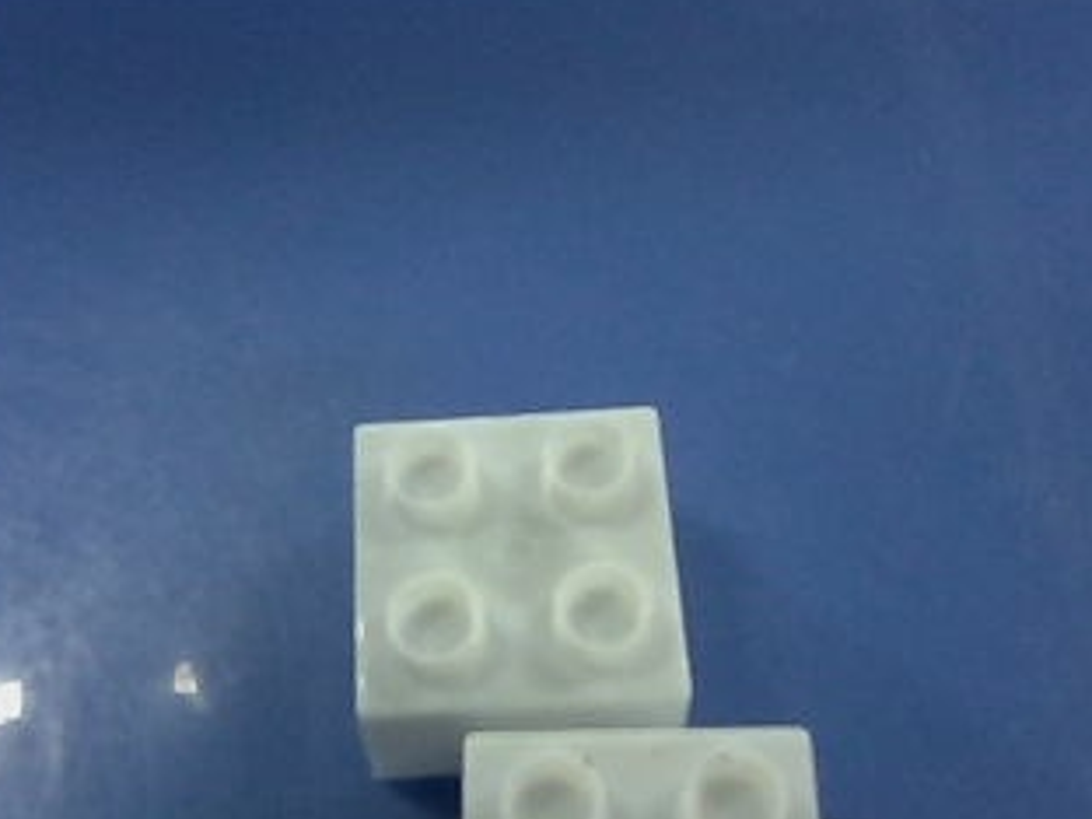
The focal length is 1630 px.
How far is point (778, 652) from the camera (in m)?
0.177
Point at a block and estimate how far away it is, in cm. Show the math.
Pixel: (516, 537)
Endpoints: (357, 602), (675, 582)
Apparent size = sqrt((675 - 357)^2 + (602 - 582)^2) = 319 px
Physical size: about 3.1 cm
Distance = focal length * physical size / apparent size = 1630 * 3.1 / 319 = 15.8 cm
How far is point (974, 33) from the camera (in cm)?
22.4
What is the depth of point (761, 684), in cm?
17.6
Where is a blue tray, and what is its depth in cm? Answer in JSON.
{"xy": [995, 43], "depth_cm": 22.3}
